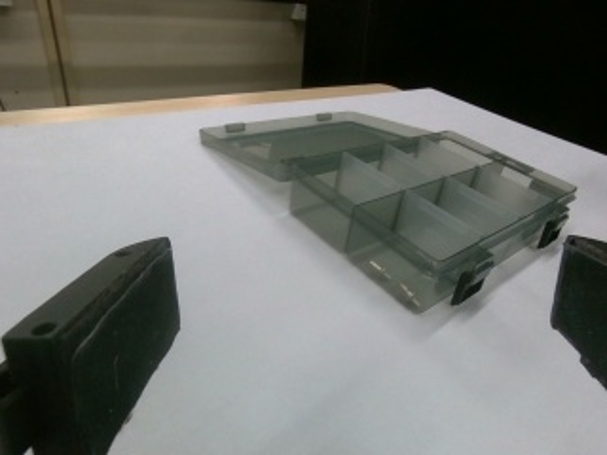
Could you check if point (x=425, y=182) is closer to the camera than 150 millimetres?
No
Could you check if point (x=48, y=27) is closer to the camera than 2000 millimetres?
Yes
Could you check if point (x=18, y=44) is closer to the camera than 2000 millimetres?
Yes
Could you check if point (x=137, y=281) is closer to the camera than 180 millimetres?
Yes
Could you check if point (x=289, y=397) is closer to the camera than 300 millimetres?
Yes
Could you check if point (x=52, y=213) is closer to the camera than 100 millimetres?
No
